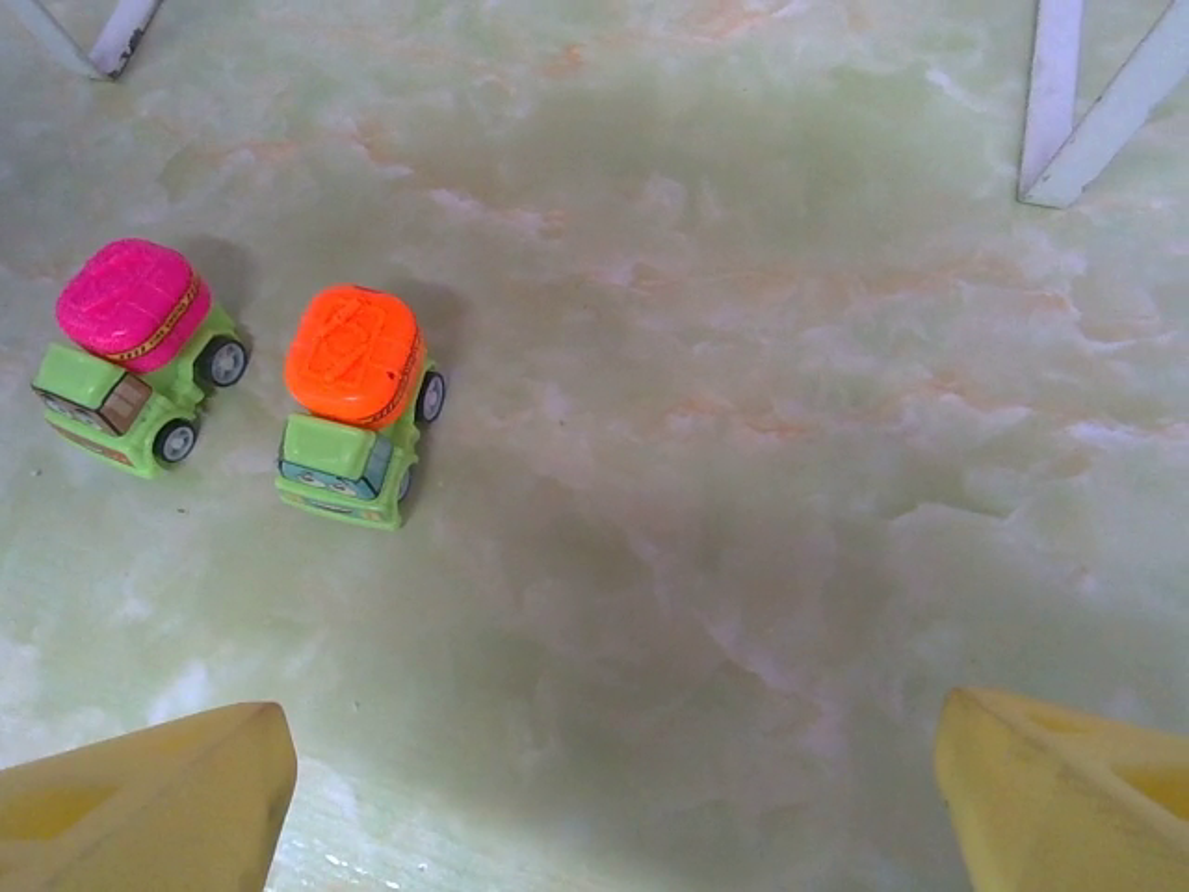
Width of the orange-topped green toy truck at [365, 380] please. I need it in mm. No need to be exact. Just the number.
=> 31
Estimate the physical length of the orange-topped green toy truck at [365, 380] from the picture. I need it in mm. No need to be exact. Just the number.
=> 53
